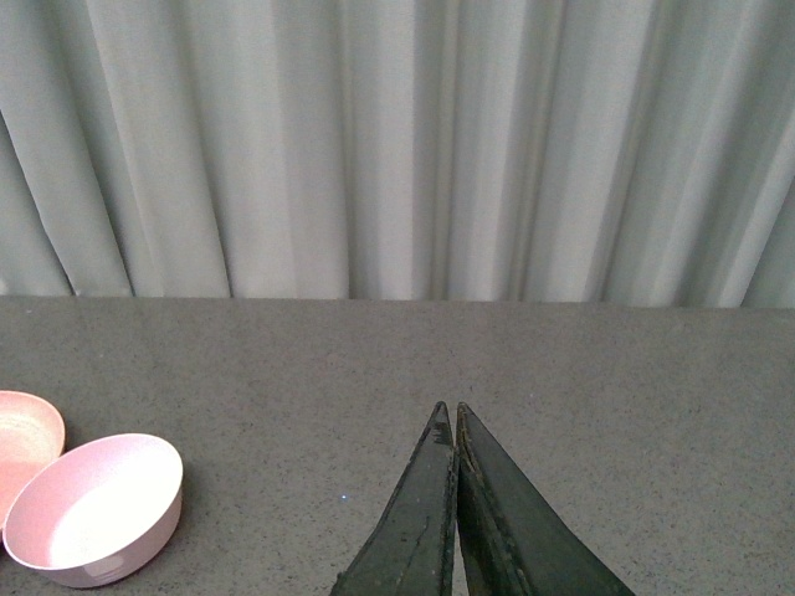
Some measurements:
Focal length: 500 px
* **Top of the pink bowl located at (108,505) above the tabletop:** 0.04 m
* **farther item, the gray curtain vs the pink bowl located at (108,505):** the gray curtain
